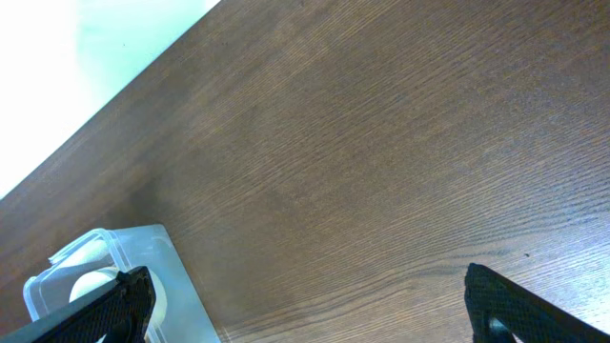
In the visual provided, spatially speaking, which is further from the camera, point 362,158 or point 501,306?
point 362,158

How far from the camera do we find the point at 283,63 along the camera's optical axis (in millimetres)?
376

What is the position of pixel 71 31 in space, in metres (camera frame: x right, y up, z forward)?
(-0.270, 0.162, 0.358)

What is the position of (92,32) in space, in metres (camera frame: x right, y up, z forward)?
(-0.253, 0.166, 0.371)

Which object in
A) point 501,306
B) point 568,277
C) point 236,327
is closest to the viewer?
point 501,306

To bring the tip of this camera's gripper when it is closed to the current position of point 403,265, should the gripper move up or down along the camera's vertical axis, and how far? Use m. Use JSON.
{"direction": "down", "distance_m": 0.067}

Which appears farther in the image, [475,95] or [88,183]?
[88,183]

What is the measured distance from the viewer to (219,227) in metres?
0.413

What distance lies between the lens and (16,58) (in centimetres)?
36.0

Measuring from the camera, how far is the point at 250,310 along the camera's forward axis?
0.399m

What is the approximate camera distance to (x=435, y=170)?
1.040ft

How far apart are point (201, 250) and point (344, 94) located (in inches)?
11.04

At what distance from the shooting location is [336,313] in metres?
0.357

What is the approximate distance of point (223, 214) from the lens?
1.349 feet

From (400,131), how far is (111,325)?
0.304 metres

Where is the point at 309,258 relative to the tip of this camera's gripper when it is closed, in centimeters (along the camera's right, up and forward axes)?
(0.9, -7.0, 27.3)

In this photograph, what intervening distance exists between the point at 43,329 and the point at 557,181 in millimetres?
360

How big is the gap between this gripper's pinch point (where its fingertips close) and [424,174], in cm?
26.1

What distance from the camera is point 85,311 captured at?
70 mm

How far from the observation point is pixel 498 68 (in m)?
0.295

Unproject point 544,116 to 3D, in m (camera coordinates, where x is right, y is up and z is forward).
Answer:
(0.224, 0.049, 0.283)

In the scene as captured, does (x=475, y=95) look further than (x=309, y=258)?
No

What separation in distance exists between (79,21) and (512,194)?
0.499 m

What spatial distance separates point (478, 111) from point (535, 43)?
76 mm

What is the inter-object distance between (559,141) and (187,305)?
0.452 metres

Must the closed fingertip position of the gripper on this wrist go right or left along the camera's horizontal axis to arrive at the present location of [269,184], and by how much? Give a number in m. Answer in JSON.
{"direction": "left", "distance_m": 0.041}

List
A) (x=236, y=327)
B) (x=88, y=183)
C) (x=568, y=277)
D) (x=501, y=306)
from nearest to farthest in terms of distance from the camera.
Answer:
(x=501, y=306)
(x=568, y=277)
(x=236, y=327)
(x=88, y=183)
